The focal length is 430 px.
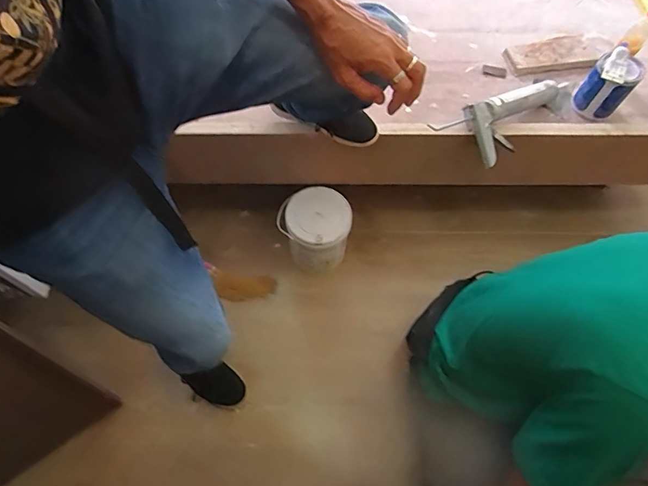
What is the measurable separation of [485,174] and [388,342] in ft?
1.714

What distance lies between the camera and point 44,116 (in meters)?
0.366

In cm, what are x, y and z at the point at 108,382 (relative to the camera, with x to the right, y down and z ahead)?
(-56.0, 36.0, 109.1)

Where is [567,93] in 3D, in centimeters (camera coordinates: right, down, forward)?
(65.1, -40.0, 115.3)

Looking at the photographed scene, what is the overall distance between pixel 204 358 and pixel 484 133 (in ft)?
2.552

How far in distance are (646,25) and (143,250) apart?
1316 mm

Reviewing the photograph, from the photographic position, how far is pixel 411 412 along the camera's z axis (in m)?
1.053

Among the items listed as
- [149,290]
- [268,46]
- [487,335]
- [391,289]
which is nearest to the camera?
[268,46]

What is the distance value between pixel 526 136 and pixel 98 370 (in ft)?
4.047

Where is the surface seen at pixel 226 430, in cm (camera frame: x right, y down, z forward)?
(-24.3, 46.7, 106.0)

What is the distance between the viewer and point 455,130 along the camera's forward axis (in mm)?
1000

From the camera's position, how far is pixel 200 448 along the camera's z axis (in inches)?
41.01

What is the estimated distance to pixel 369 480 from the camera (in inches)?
38.83

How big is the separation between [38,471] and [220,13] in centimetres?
111.6

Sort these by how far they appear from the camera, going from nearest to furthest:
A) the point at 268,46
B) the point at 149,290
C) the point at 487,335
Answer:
the point at 268,46
the point at 149,290
the point at 487,335

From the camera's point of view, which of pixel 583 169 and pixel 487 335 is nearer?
pixel 487 335

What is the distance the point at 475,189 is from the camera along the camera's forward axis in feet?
4.650

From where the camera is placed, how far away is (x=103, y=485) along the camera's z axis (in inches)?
39.60

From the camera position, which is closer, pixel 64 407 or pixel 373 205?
pixel 64 407

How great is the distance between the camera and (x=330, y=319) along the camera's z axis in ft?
3.979

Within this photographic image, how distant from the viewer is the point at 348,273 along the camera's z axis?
50.80 inches

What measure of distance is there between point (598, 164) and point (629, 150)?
0.068 metres

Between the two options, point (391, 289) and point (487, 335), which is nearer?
point (487, 335)
